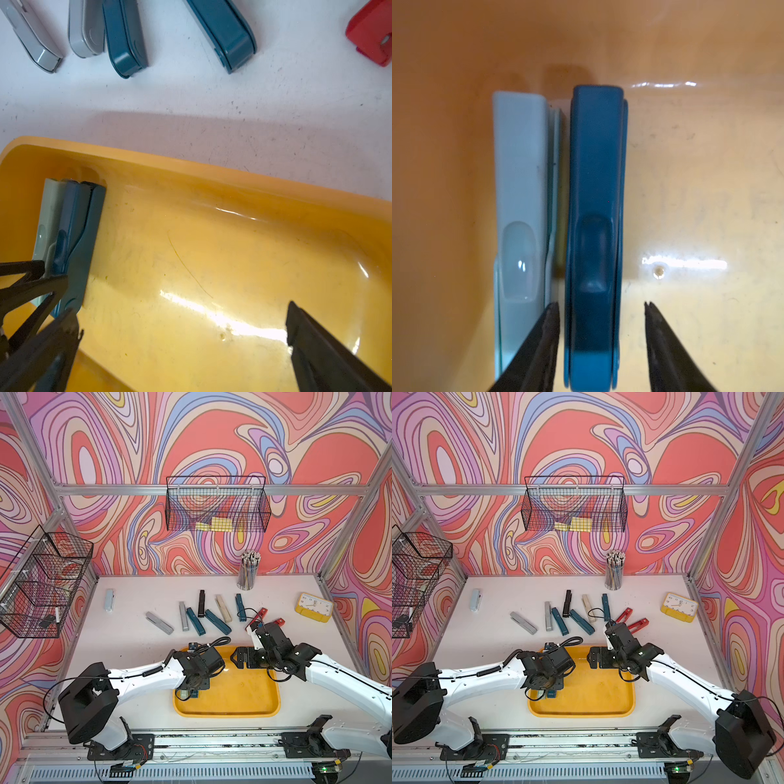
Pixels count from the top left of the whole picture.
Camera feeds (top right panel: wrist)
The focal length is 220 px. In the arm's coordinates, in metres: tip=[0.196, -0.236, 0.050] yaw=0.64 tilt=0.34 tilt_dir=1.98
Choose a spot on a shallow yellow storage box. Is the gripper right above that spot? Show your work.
Shallow yellow storage box: at (761, 170)
Going straight down, the gripper lands at: (599, 314)
Error right in the image ≈ 0.092 m
Error up in the image ≈ 0.057 m
Image right, in the arm's axes = (cos(yaw), sin(yaw)) = (cos(0.64), sin(0.64)) = (0.802, 0.597)
Image up, in the arm's axes = (-sin(yaw), cos(yaw)) = (-0.597, 0.802)
Move = error right × image right + error up × image up = 0.092 × (0.802, 0.597) + 0.057 × (-0.597, 0.802) = (0.040, 0.101) m
New position = tip + move = (0.196, -0.236) + (0.040, 0.101) = (0.236, -0.135) m
Length of the move = √(0.040² + 0.101²) = 0.109 m
Lined up (within 0.02 m)? 0.109 ≥ 0.02, so no
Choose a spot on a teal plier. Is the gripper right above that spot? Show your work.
Teal plier: at (596, 203)
Going straight down, the gripper lands at: (599, 314)
Error right in the image ≈ -0.001 m
Error up in the image ≈ 0.047 m
Image right, in the arm's axes = (cos(yaw), sin(yaw)) = (cos(0.64), sin(0.64)) = (0.802, 0.597)
Image up, in the arm's axes = (-sin(yaw), cos(yaw)) = (-0.597, 0.802)
Move = error right × image right + error up × image up = -0.001 × (0.802, 0.597) + 0.047 × (-0.597, 0.802) = (-0.029, 0.037) m
New position = tip + move = (0.196, -0.236) + (-0.029, 0.037) = (0.167, -0.199) m
Length of the move = √((-0.029)² + 0.037²) = 0.047 m
Lined up (within 0.02 m)? 0.047 ≥ 0.02, so no
